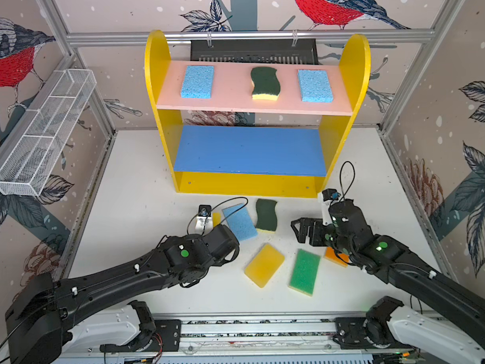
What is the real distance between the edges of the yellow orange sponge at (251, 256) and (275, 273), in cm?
8.5
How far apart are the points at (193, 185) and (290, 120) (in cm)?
51.8
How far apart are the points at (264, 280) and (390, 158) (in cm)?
69.9
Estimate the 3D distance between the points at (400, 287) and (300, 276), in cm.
32.4
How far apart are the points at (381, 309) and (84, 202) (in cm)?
99.5
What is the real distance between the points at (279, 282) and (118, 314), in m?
0.44
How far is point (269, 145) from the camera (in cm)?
98.7
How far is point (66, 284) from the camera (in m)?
0.44
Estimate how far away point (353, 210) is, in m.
0.62
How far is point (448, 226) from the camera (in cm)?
91.0
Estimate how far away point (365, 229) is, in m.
0.62
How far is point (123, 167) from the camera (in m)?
1.11
